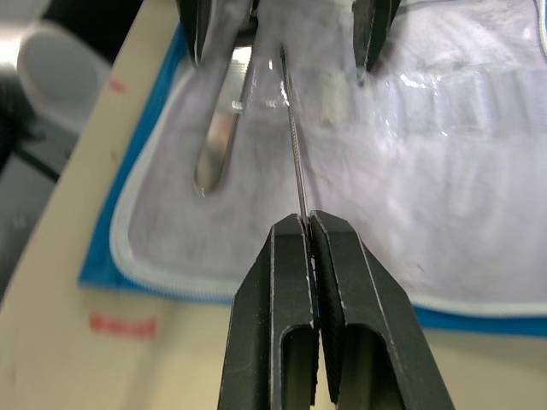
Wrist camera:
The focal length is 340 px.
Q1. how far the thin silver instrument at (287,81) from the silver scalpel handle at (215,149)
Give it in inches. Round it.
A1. approximately 2 in

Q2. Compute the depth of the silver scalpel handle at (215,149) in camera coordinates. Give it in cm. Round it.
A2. approximately 13 cm

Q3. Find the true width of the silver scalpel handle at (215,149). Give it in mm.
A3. approximately 10 mm

